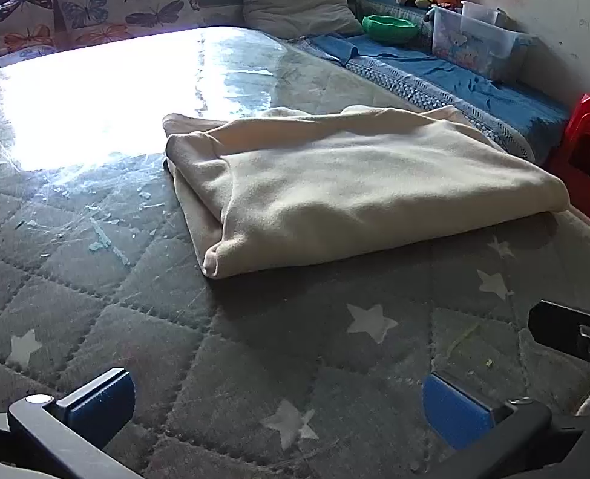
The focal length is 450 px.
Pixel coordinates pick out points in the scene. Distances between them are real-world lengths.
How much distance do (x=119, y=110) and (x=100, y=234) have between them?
0.191 meters

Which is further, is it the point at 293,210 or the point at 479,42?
the point at 479,42

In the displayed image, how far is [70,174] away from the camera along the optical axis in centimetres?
28.4

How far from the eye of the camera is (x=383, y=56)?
5.709 ft

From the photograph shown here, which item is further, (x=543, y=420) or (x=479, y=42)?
(x=479, y=42)

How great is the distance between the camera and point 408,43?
1991 millimetres

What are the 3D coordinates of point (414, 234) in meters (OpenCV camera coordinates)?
(0.070, -0.003, 0.256)

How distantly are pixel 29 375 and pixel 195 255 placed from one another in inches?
4.20

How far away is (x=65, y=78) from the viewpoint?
0.453 metres

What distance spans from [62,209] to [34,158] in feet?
0.290

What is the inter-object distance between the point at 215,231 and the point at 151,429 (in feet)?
0.379

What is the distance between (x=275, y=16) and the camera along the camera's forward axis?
1.953 meters

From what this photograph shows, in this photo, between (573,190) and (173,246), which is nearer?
(173,246)

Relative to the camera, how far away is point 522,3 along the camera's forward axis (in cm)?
168.1

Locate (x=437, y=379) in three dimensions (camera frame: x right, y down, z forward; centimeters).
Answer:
(4.2, 4.1, 12.3)

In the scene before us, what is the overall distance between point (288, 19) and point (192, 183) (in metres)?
1.978

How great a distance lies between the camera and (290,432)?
0.535 ft

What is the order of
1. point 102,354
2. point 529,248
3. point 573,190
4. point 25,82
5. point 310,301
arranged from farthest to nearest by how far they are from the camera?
1. point 573,190
2. point 25,82
3. point 529,248
4. point 310,301
5. point 102,354

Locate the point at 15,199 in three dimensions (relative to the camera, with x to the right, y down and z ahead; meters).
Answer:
(-0.186, -0.029, 0.258)

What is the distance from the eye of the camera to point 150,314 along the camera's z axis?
0.201 m

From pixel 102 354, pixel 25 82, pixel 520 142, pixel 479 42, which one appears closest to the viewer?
pixel 102 354

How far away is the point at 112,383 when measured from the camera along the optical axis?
0.113m

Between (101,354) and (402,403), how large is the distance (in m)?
0.132
